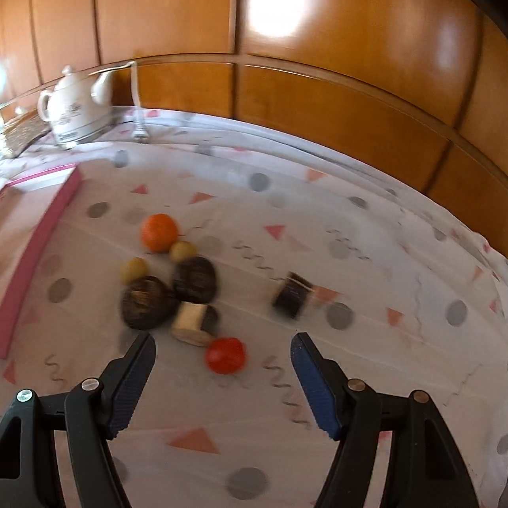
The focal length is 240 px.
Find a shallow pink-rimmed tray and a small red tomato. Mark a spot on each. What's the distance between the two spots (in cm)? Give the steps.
Shallow pink-rimmed tray: pixel (15, 227), depth ≈ 26.5 cm
Small red tomato: pixel (226, 353), depth ≈ 16.8 cm
Gap across the image ≈ 33.7 cm
Depth gap = 26.5 − 16.8 = 9.7 cm
Distance = √(gap across the image² + depth gap²) = √(33.7² + 9.7²) = 35.1 cm
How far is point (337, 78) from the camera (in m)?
0.26
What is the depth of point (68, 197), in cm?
28.7
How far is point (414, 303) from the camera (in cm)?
21.3
